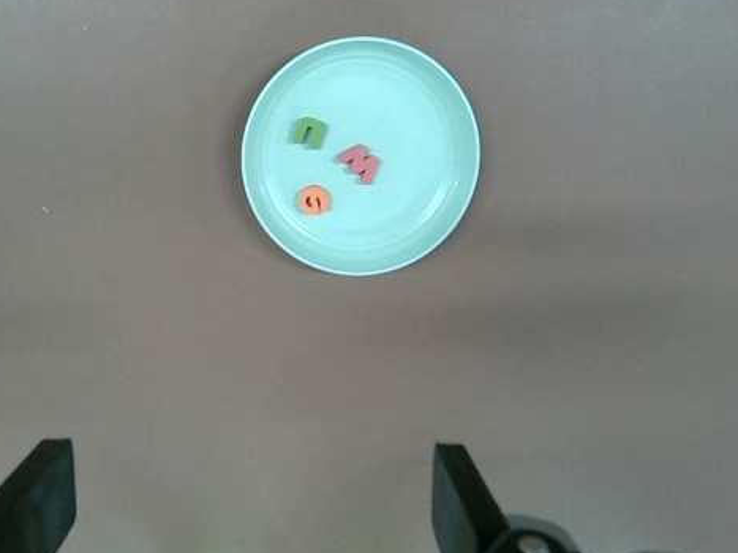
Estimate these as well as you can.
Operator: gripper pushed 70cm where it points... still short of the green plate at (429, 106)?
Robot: No.
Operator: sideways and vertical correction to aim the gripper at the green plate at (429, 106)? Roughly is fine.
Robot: It needs 12cm to the right and 13cm up.
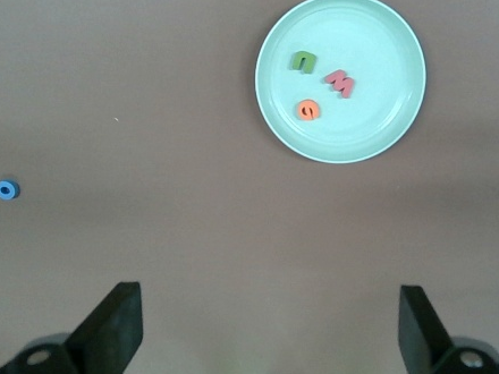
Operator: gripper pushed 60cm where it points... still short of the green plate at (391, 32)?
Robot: No.
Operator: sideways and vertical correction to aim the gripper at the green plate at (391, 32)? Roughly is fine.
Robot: It needs 12cm to the right and 14cm up.
